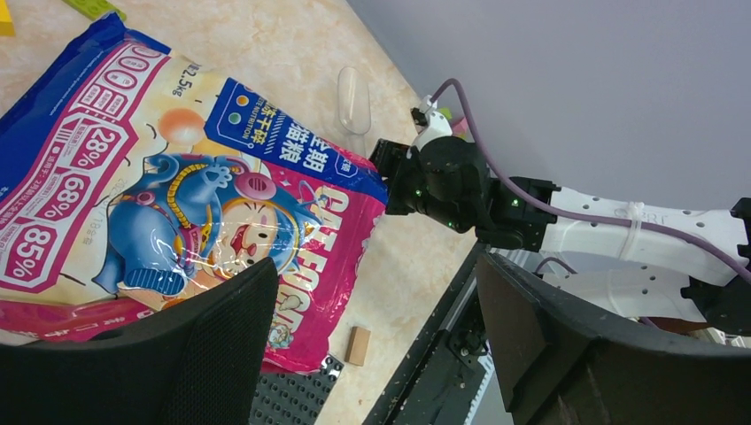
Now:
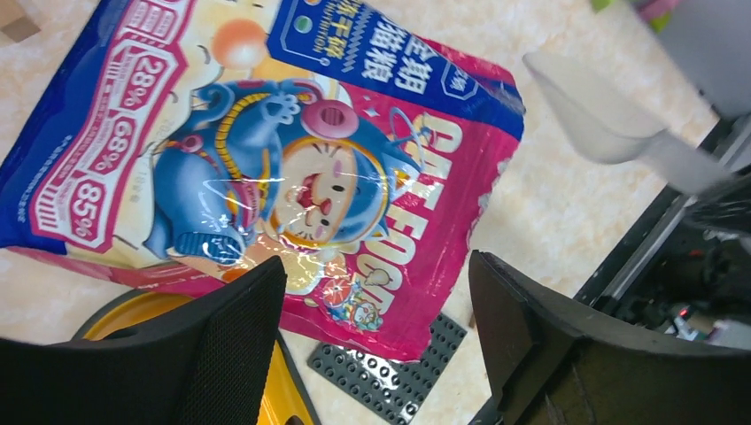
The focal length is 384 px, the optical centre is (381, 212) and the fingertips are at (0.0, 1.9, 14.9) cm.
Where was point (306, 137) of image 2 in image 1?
[239, 198]
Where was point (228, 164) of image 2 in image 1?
[179, 214]
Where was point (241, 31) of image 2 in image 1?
[184, 117]
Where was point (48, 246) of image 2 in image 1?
out of view
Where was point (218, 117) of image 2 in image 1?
[167, 179]
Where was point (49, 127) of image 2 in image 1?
out of view
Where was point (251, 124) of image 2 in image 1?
[195, 186]
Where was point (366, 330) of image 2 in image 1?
[278, 348]
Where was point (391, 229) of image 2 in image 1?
[301, 265]
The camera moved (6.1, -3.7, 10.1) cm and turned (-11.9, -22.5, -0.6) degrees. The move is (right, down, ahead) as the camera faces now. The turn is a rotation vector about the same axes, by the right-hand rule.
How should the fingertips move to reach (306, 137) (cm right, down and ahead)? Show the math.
In image 1: (239, 198)
Lens distortion: small
Corrected for the turn = (239, 198) rotated by (11.9, 22.5, 0.6) degrees = (395, 118)
Disparity in x = 395 - 306 = 89 px
Pixels from centre = 395 - 381 = 14 px
Depth = (focal length * move right - pixels from centre * move ahead) / disparity = (384 * 6.1 - 14 * 10.1) / 89 = (2342.4 - 141.4) / 89 = 2201 / 89 = 24.7 cm
Right of the camera = (x - centre x) * depth / focal length = (306 - 381) * 24.7 / 384 = -4.8 cm
Down from the camera = (y - centre y) * depth / focal length = (137 - 212) * 24.7 / 384 = -4.8 cm
Offset = (right, down, depth) - fingertips = (-4.8, -4.8, 24.7) - (0.0, 1.9, 14.9) = (-4.8, -6.7, 9.8) cm
If I closed now, would that point be between the fingertips? no
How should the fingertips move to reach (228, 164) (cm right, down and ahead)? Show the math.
In image 1: (179, 214)
Lens distortion: small
Corrected for the turn = (179, 214) rotated by (11.9, 22.5, 0.6) degrees = (344, 135)
Disparity in x = 344 - 228 = 116 px
Pixels from centre = 344 - 381 = -37 px
Depth = (focal length * move right - pixels from centre * move ahead) / disparity = (384 * 6.1 - (-37) * 10.1) / 116 = (2342.4 - (-373.7)) / 116 = 2716.1 / 116 = 23.4 cm
Right of the camera = (x - centre x) * depth / focal length = (228 - 381) * 23.4 / 384 = -9.3 cm
Down from the camera = (y - centre y) * depth / focal length = (164 - 212) * 23.4 / 384 = -2.9 cm
Offset = (right, down, depth) - fingertips = (-9.3, -2.9, 23.4) - (0.0, 1.9, 14.9) = (-9.3, -4.8, 8.5) cm
If I closed now, would that point be between the fingertips? no
